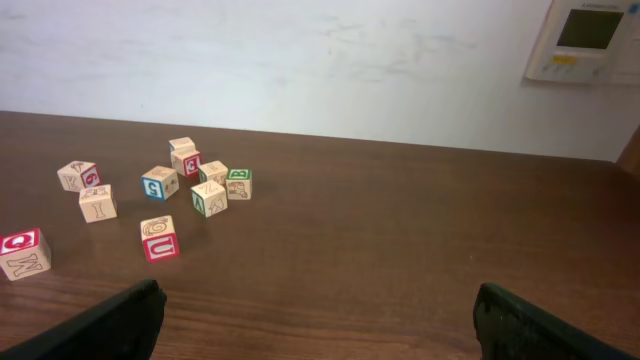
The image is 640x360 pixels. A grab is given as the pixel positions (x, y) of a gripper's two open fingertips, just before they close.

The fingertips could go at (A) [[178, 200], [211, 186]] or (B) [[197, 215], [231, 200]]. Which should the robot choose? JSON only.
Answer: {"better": "B", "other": "misses"}

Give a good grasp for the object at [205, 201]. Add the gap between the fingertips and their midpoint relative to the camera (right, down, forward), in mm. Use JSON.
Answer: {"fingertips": [[187, 194], [224, 219]], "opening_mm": 75, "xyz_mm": [-138, 34, 400]}

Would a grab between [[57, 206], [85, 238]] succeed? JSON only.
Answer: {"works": false, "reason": "slips"}

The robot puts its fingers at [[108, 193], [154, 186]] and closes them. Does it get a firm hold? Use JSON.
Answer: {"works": false, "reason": "misses"}

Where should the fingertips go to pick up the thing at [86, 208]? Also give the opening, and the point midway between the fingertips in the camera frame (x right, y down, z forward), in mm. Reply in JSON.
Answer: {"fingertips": [[74, 214], [126, 204]], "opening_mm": 53, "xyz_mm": [-255, 36, 380]}

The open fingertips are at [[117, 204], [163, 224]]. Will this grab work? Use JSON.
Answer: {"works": false, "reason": "misses"}

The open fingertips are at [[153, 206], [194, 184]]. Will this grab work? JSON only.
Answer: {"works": false, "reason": "slips"}

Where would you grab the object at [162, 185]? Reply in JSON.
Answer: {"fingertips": [[139, 198], [180, 178]]}

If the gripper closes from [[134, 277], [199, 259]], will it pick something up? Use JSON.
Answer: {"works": false, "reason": "misses"}

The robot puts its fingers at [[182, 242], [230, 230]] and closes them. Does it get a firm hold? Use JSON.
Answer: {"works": false, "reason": "finger_hits_object"}

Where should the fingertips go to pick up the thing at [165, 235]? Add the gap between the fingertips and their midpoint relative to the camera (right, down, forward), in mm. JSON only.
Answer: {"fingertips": [[133, 251], [186, 238]], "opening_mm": 51, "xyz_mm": [-163, 69, 338]}

